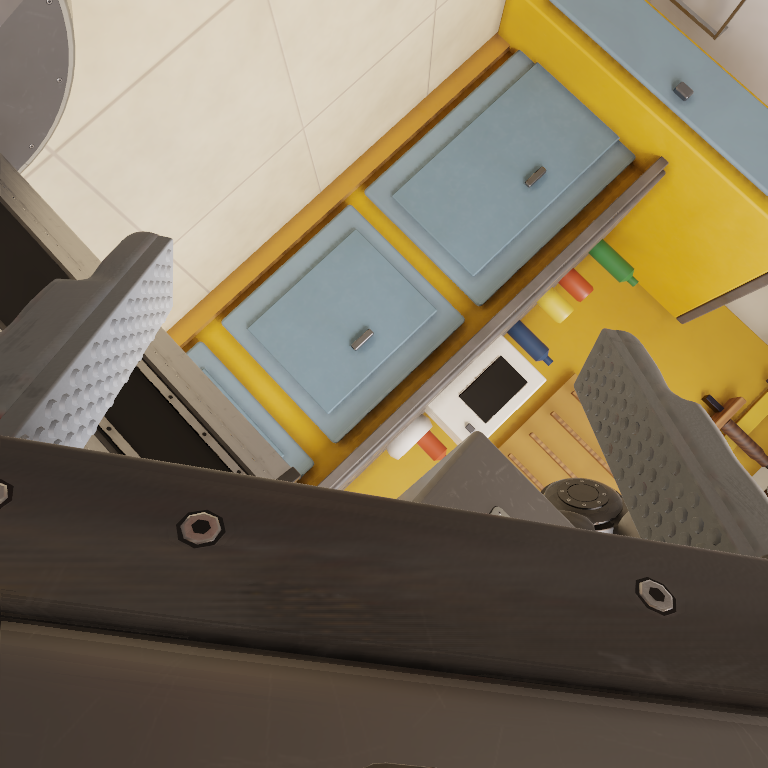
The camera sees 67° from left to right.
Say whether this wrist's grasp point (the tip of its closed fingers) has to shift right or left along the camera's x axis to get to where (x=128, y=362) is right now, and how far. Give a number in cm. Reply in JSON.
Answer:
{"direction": "left", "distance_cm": 5.6}

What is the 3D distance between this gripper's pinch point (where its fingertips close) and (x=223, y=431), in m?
0.57

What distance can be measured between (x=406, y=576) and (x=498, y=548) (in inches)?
0.48

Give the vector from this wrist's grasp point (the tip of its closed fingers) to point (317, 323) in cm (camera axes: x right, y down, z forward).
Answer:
(-25.7, -21.5, 206.0)

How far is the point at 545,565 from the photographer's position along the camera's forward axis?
6.5cm

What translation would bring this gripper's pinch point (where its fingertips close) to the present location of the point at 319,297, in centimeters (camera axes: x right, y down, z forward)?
(-25.0, -31.6, 207.3)

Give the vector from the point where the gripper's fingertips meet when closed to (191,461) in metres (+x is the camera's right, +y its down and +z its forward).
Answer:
(-0.216, 0.104, 0.491)

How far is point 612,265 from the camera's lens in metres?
2.67

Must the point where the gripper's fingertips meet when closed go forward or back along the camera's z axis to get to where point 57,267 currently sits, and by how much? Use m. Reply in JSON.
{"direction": "forward", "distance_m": 0.552}

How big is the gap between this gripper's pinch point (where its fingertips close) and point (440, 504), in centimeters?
40.0

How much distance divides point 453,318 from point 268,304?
72.0 cm

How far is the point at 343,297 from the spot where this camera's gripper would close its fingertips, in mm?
2101

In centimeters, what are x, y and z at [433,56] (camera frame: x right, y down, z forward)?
(18.5, -122.1, 214.8)

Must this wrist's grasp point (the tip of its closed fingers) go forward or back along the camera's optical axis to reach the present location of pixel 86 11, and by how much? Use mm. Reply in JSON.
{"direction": "forward", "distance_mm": 897}

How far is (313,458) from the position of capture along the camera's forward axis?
2.21m

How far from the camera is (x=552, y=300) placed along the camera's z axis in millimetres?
2615

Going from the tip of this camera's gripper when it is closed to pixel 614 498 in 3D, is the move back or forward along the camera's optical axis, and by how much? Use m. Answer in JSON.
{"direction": "forward", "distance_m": 0.527}

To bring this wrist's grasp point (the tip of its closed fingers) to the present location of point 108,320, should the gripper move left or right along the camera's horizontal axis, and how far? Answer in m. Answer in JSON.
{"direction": "left", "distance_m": 0.053}

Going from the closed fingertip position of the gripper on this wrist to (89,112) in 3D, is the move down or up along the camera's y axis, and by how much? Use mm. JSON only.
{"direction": "up", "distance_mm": 557}

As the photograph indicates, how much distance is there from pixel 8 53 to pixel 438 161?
69.24 inches
